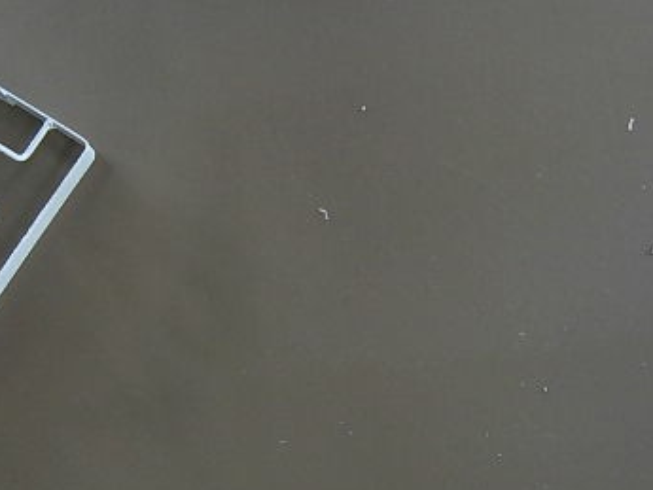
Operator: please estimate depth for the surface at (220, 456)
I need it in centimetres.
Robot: The image puts the surface at (220, 456) at a depth of 44.4 centimetres.
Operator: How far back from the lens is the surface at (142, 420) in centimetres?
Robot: From the viewpoint of this photo, the surface at (142, 420) is 44.8 centimetres away.
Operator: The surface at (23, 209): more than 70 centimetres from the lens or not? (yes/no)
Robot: no
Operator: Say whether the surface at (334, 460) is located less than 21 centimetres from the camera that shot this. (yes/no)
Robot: no
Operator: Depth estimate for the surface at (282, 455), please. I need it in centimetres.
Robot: The depth of the surface at (282, 455) is 44.5 centimetres.
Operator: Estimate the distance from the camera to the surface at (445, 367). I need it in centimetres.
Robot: The surface at (445, 367) sits 45.6 centimetres from the camera.
